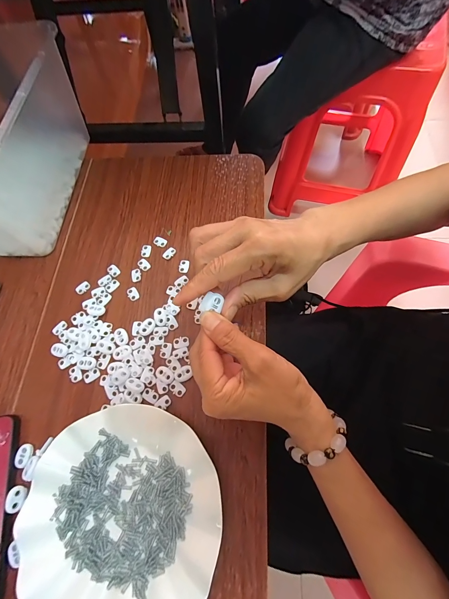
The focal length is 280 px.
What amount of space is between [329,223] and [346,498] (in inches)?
9.14

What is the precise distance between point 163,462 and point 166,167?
410 millimetres

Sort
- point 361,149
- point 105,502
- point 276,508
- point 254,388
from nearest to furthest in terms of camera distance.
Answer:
point 254,388, point 105,502, point 276,508, point 361,149

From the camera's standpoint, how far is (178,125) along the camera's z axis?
0.520m

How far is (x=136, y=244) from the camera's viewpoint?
1.307 ft

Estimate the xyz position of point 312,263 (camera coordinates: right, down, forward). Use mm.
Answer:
(75, -31, 238)

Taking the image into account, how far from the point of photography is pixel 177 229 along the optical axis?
401mm

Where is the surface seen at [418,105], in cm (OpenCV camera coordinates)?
(44.2, -44.1, 63.2)

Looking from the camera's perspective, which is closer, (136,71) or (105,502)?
(105,502)

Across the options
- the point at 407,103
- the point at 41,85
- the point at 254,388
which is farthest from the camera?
the point at 407,103

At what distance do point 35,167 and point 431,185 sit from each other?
0.552m

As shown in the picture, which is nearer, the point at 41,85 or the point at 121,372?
the point at 121,372

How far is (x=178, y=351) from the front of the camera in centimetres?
32.9

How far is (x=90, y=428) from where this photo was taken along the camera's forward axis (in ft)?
0.940

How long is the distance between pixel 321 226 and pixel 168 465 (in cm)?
27.6

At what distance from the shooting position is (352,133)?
1098mm

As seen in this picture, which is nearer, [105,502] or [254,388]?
[254,388]

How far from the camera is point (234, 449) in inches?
11.21

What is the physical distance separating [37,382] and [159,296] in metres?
0.176

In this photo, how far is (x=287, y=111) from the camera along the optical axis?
609mm

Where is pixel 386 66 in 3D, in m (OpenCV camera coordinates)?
(0.350, -0.502, 0.598)

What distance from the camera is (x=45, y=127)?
46.4 centimetres

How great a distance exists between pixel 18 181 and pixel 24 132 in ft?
0.319
